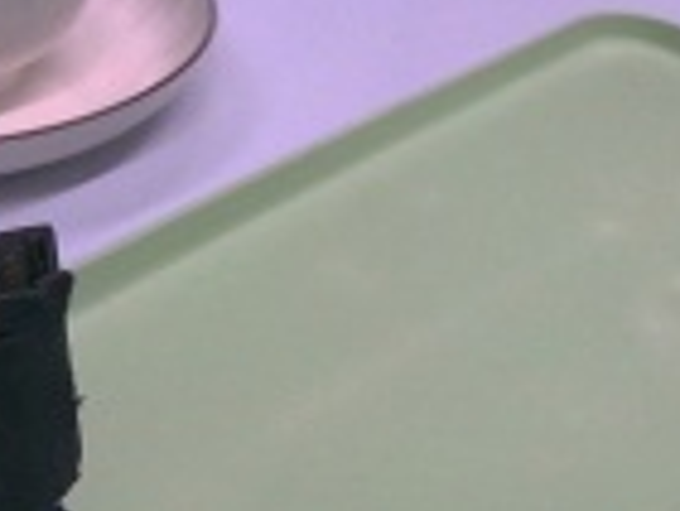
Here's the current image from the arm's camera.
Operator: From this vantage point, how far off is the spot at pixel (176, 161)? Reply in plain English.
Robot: Roughly 367 millimetres.
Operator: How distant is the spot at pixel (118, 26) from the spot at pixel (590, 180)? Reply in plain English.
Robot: Somewhere around 189 millimetres.
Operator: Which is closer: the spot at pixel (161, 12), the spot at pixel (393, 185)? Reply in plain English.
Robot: The spot at pixel (393, 185) is nearer the lens.
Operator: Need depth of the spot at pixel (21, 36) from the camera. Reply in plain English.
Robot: The depth is 342 millimetres.
